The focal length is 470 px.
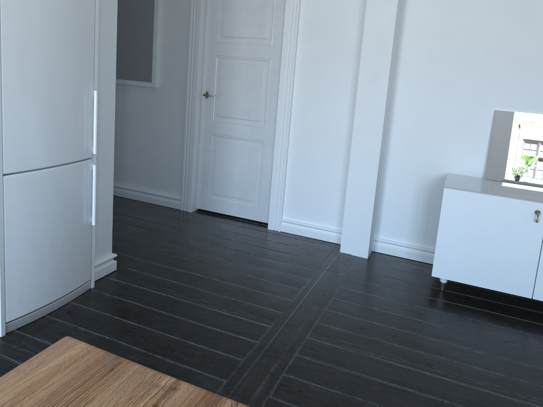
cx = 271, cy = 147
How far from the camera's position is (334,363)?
2.30 metres

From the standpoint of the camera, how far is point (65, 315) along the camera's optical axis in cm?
254

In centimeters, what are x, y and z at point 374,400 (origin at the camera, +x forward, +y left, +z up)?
(206, -45, -111)

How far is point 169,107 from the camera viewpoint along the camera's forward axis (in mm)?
4439

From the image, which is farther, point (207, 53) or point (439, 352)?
point (207, 53)

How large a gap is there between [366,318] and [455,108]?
1.68 meters

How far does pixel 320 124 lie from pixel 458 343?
1931 mm

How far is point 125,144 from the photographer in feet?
15.4

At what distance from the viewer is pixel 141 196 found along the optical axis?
4.67 m

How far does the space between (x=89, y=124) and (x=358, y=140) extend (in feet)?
6.36

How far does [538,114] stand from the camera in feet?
10.7

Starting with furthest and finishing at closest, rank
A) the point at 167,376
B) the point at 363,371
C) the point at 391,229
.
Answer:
the point at 391,229
the point at 363,371
the point at 167,376

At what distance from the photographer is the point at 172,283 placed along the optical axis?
3.00 m

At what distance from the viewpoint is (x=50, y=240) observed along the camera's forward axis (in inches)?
97.3

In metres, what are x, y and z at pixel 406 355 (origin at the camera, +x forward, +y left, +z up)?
(2.41, -0.70, -1.07)

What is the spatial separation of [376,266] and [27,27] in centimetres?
277

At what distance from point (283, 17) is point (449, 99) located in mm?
1508

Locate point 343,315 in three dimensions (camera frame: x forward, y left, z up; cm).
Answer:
(277, -43, -99)

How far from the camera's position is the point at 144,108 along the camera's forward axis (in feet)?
14.9

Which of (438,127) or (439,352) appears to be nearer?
(439,352)

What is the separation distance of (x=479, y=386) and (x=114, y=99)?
8.32ft

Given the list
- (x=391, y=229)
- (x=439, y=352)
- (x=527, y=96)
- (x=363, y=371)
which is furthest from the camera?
(x=391, y=229)

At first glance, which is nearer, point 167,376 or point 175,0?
point 167,376
